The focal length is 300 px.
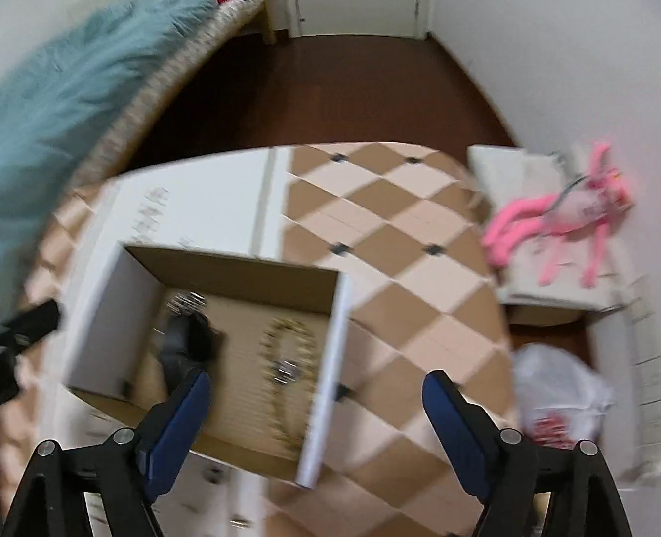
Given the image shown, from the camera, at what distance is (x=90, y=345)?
0.16 m

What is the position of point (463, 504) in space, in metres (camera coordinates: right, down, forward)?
(0.099, 0.166, 0.154)

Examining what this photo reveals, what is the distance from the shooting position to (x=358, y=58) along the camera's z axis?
56.15 inches

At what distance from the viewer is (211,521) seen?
153 millimetres

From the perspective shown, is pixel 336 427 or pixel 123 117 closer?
pixel 336 427

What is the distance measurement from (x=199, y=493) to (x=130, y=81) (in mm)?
711

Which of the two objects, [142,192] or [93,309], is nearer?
[93,309]

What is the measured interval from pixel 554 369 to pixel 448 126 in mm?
976

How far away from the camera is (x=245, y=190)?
0.996 feet

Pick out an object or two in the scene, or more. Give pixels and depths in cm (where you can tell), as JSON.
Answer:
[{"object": "open cardboard box", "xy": [323, 380], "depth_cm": 14.2}, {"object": "beige bead bracelet", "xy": [291, 336]}, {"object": "pink plush toy", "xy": [565, 212], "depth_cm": 51.8}, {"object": "white bag", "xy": [560, 400], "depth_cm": 42.8}, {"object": "silver chain", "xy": [187, 301]}]

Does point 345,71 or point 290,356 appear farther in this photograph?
point 345,71

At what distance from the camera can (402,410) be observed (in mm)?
196

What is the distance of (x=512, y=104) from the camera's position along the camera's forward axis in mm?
879

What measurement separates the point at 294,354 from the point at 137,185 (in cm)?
30.2

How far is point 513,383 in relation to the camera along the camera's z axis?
0.20 m

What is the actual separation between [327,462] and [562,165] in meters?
0.86

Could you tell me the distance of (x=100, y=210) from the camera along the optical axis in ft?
1.02

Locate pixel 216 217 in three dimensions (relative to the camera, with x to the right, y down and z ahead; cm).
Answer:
(-11.4, -5.2, 28.8)
